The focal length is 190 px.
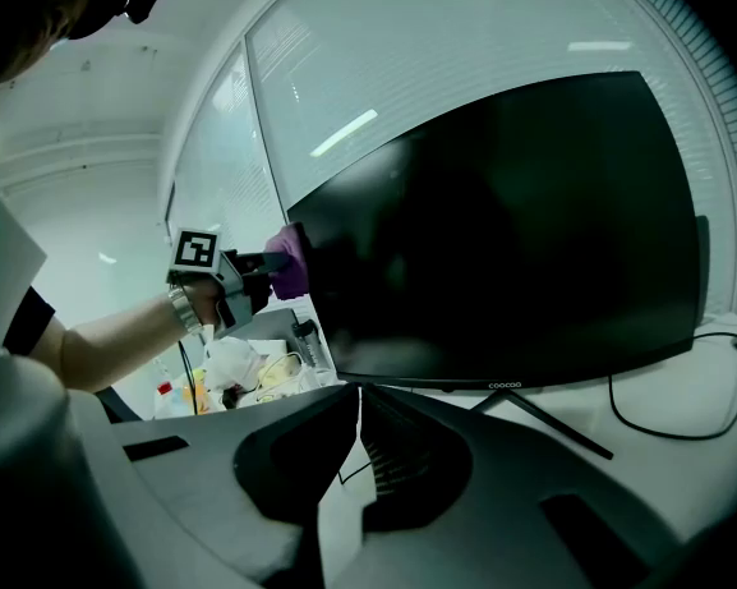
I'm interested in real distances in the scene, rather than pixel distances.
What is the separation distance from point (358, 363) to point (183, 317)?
298 millimetres

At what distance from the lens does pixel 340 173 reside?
27.2cm

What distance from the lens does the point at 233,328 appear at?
0.800 feet

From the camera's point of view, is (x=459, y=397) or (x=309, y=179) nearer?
(x=459, y=397)

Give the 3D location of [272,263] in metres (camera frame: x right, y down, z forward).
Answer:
(-0.160, -0.050, 0.299)

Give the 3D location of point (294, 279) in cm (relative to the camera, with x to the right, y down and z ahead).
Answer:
(-13.4, -2.7, 33.6)

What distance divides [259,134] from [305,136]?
0.24 metres

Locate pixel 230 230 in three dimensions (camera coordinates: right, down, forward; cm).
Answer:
(-63.8, -28.8, 74.7)

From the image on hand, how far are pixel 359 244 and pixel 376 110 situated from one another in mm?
342

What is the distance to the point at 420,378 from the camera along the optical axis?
30.5 cm

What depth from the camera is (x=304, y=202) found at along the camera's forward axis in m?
0.32

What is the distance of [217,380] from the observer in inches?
22.62

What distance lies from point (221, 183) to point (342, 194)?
2.820ft

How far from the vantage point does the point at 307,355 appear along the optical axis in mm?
611

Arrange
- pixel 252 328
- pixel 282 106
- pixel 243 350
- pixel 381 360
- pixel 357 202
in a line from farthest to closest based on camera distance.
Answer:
1. pixel 252 328
2. pixel 243 350
3. pixel 282 106
4. pixel 381 360
5. pixel 357 202

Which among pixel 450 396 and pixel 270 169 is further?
pixel 270 169

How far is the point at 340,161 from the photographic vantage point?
413mm

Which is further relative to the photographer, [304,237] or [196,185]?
[196,185]

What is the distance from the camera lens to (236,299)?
24.6cm

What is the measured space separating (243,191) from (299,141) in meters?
0.35

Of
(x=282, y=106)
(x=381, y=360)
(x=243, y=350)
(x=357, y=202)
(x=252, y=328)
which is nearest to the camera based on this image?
(x=357, y=202)

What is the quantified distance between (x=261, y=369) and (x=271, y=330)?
0.16m

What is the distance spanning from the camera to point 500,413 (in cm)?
29.0
